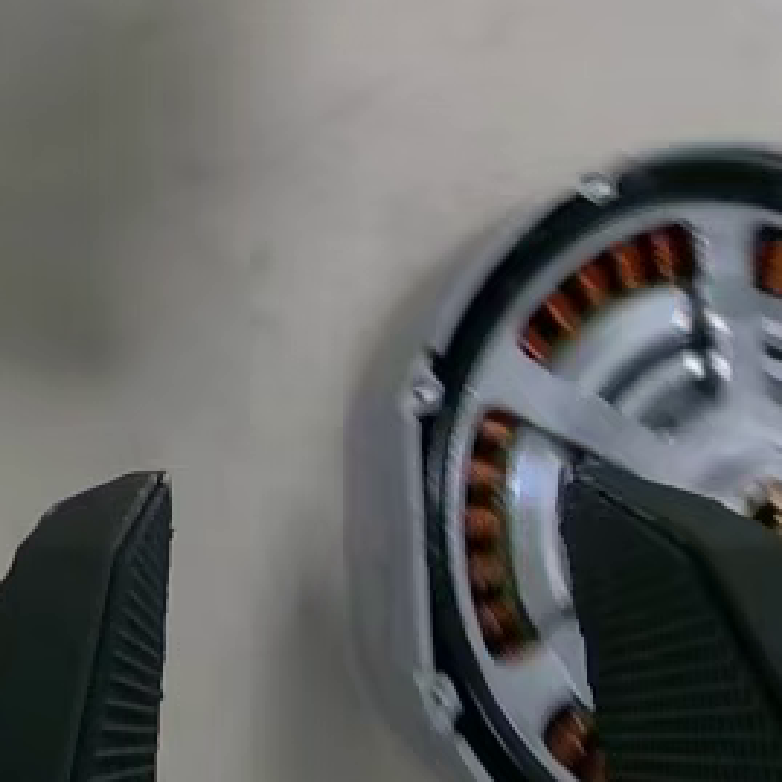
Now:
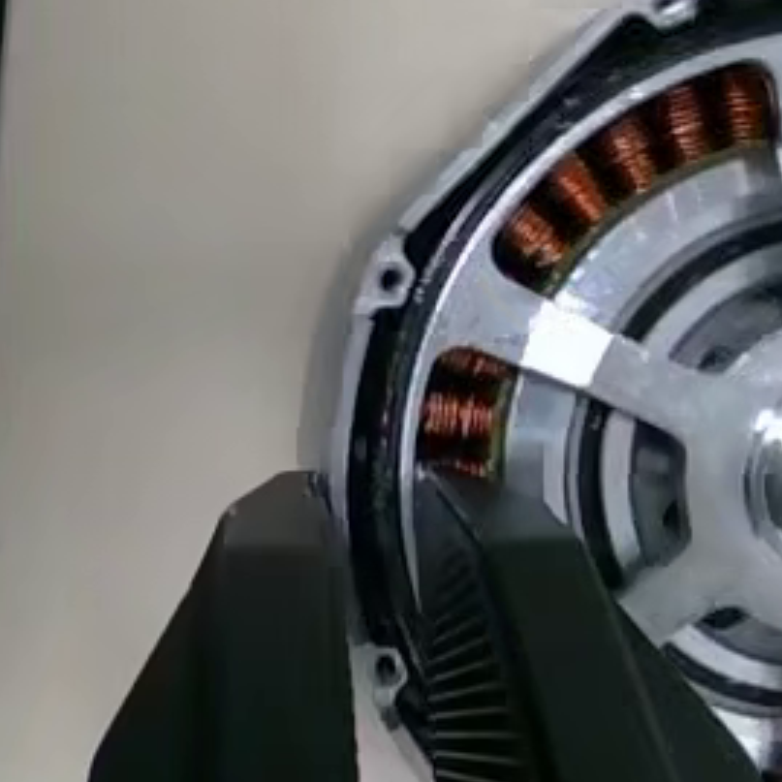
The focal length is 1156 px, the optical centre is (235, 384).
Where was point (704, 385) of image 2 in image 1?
moved
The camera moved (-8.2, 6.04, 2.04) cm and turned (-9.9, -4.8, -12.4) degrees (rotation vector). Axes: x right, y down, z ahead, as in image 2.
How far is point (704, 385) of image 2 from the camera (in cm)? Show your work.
Match in image 1: it moved, so can't triangulate
Depth by eye ≈ 10.3 cm
